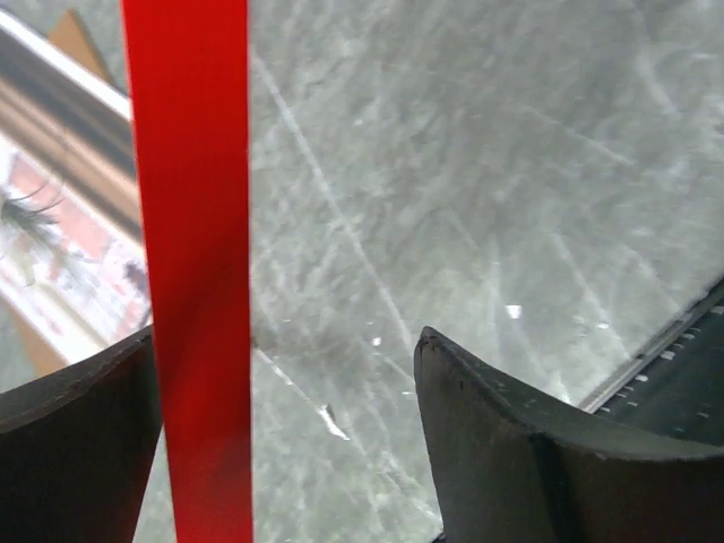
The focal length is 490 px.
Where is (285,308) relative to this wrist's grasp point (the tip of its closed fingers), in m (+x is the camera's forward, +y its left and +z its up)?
(0.273, 0.047, -0.014)

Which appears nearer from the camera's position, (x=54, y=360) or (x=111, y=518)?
(x=111, y=518)

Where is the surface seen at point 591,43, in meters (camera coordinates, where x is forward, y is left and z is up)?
(0.321, -0.143, 0.144)

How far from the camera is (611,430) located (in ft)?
0.265

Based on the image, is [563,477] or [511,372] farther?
[511,372]

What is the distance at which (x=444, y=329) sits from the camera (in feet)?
1.221

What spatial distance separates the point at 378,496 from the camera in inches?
15.97

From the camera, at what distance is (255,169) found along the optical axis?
0.418 m

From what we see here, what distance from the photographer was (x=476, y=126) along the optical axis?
35.0cm

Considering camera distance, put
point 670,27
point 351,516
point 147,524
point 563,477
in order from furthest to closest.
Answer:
point 147,524 → point 351,516 → point 670,27 → point 563,477

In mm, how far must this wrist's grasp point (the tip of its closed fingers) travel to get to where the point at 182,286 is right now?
57

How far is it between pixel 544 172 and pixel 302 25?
0.221 meters

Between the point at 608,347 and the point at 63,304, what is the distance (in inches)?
20.94

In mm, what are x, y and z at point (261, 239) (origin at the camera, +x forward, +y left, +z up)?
(422, 88, 28)

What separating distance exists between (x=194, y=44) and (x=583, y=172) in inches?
11.98

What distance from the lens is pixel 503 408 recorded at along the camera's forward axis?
87mm

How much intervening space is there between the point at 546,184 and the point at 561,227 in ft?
0.099

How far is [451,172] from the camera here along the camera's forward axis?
359 mm

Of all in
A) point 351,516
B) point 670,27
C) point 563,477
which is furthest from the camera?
point 351,516

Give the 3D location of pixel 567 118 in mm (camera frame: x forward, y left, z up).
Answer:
(330, -132, 99)

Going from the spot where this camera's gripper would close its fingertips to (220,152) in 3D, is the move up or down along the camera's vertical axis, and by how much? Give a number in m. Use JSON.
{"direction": "up", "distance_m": 0.040}

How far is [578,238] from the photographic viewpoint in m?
0.334

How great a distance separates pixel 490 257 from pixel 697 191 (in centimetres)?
12.4

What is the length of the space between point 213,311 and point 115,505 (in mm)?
49

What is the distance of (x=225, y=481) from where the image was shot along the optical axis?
0.396ft

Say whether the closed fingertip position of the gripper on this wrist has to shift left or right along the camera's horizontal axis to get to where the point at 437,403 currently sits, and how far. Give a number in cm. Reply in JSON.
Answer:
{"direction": "right", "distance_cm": 4.0}
